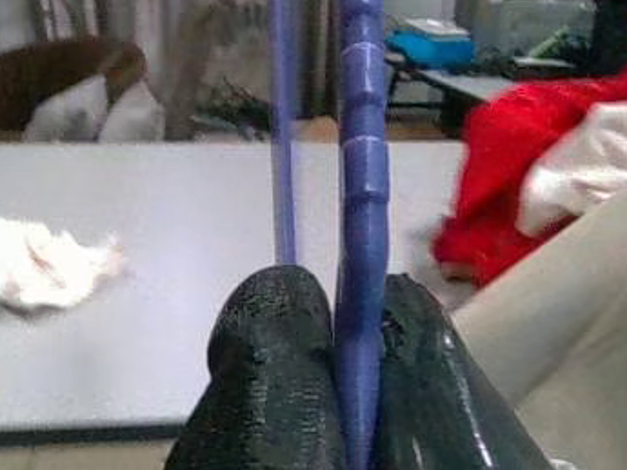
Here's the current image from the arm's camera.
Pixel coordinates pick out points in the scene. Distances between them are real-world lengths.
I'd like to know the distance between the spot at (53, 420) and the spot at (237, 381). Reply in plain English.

As the crow flies, the spot at (53, 420) to the spot at (237, 381) is 14.0 inches.

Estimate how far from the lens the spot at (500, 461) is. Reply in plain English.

The z-distance from the camera to the spot at (500, 461) is 2.5 inches.

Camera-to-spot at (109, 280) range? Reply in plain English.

The spot at (109, 280) lies at roughly 22.3 inches from the camera.

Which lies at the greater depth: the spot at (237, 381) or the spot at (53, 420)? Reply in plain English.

Of the pair the spot at (237, 381) and the spot at (53, 420), the one farther out is the spot at (53, 420).

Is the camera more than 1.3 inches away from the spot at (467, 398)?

Yep

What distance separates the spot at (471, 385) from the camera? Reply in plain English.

The distance between the lens and the spot at (471, 385) is 2.7 inches.

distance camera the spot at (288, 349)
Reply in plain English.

The spot at (288, 349) has a depth from the camera of 2.8 inches.

